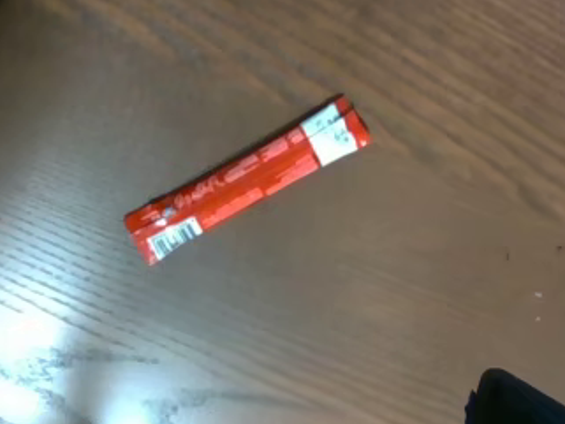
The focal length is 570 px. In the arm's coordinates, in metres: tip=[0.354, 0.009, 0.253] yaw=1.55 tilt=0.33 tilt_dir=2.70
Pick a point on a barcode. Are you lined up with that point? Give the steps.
Barcode: pixel (183, 231)
Spot straight below the gripper: (164, 184)
Gap right in the picture: about 0.012 m
Gap up in the picture: about -0.029 m
Picture right, in the arm's axes = (cos(yaw), sin(yaw)) = (cos(1.55), sin(1.55)) = (0.021, 1.000)
Picture up, in the arm's axes = (-sin(yaw), cos(yaw)) = (-1.000, 0.021)
Move = gap right * picture right + gap up * picture up = 0.012 * (0.021, 1.000) + (-0.029) * (-1.000, 0.021) = (0.029, 0.011) m
Goal = tip + move = (0.354, 0.009) + (0.029, 0.011) = (0.383, 0.020) m
Length of the move = sqrt(0.029^2 + 0.011^2) = 0.031 m
Lined up (within 0.02 m)? 0.031 >= 0.02, so no
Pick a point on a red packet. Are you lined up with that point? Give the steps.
Red packet: pixel (330, 134)
Spot straight below the gripper: (164, 184)
Gap right in the picture: about 0.101 m
Gap up in the picture: about 0.032 m
Picture right, in the arm's axes = (cos(yaw), sin(yaw)) = (cos(1.55), sin(1.55)) = (0.021, 1.000)
Picture up, in the arm's axes = (-sin(yaw), cos(yaw)) = (-1.000, 0.021)
Move = gap right * picture right + gap up * picture up = 0.101 * (0.021, 1.000) + 0.032 * (-1.000, 0.021) = (-0.030, 0.102) m
Goal = tip + move = (0.354, 0.009) + (-0.030, 0.102) = (0.324, 0.111) m
Length of the move = sqrt((-0.030)^2 + 0.102^2) = 0.106 m
Lined up (within 0.02 m)? 0.106 >= 0.02, so no
